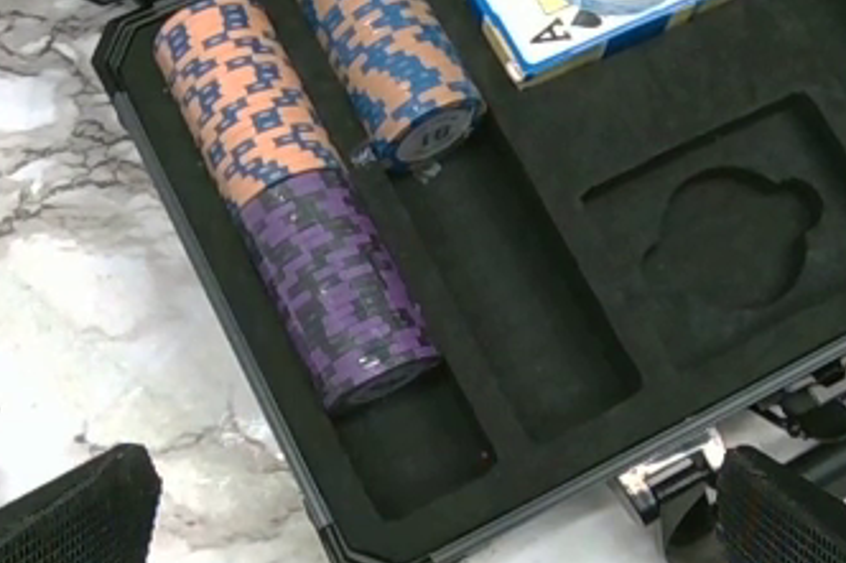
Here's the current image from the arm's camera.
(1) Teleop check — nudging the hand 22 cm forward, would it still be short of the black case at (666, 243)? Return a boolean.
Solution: false
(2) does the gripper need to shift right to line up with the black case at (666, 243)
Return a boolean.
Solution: true
